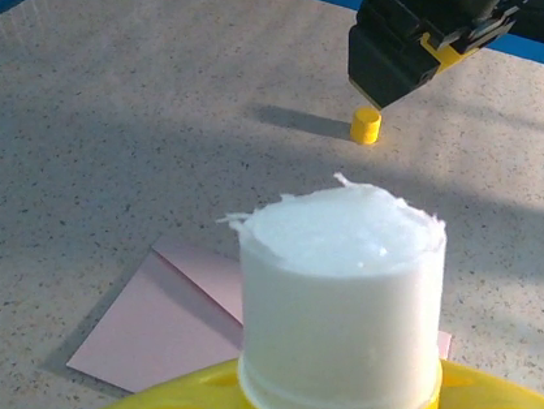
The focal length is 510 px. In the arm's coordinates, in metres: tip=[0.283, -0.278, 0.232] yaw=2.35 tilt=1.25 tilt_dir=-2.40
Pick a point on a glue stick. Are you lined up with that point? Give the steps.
Glue stick: pixel (341, 279)
Spot straight below the gripper: (336, 384)
Gap right in the image ≈ -0.004 m
Gap up in the image ≈ -0.010 m (as if seen from straight overhead; perspective puts the point's pixel above the landing spot)
Image right, in the arm's axes = (cos(yaw), sin(yaw)) = (cos(2.35), sin(2.35)) = (-0.703, 0.711)
Image up, in the arm's axes = (-sin(yaw), cos(yaw)) = (-0.711, -0.703)
Move = gap right × image right + gap up × image up = -0.004 × (-0.703, 0.711) + (-0.010) × (-0.711, -0.703) = (0.010, 0.004) m
Goal = tip + move = (0.283, -0.278) + (0.010, 0.004) = (0.293, -0.274) m
Length of the move = √(0.010² + 0.004²) = 0.011 m
Lined up (within 0.02 m)? 0.011 < 0.02, so yes
